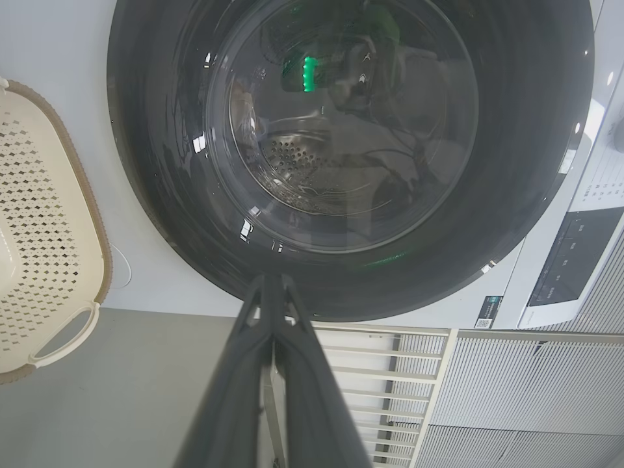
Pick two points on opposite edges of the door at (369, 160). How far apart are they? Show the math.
Real size ≈ 43.8 cm
Endpoints: (122, 160), (561, 160)
Apparent size = 561 - 122 = 439 px
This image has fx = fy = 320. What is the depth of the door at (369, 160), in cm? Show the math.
Depth = focal length · real size / apparent size = 320 · 43.8 / 439 = 31.9 cm
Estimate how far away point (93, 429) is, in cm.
57.2
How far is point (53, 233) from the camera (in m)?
0.435
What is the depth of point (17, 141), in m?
0.378
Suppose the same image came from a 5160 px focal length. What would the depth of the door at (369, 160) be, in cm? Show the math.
Depth = focal length · real size / apparent size = 5160 · 43.8 / 439 = 514.8 cm
